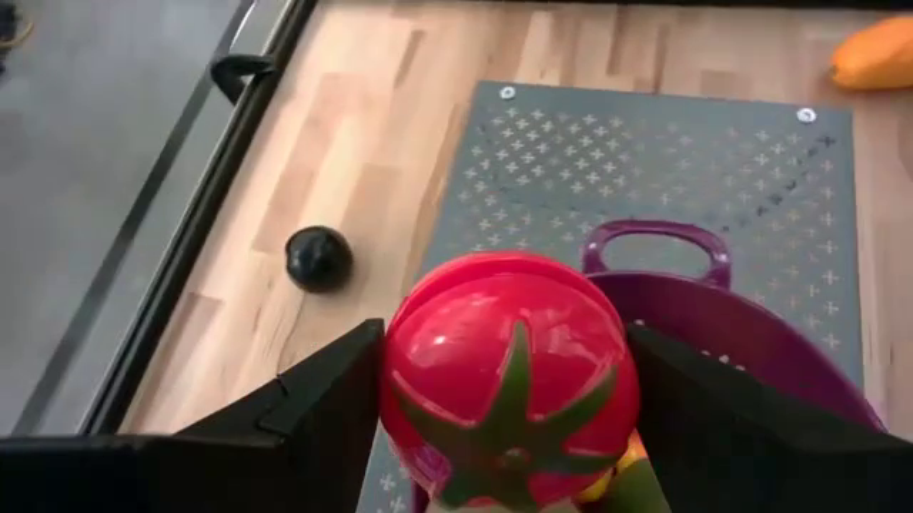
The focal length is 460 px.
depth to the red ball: 0.081 m.
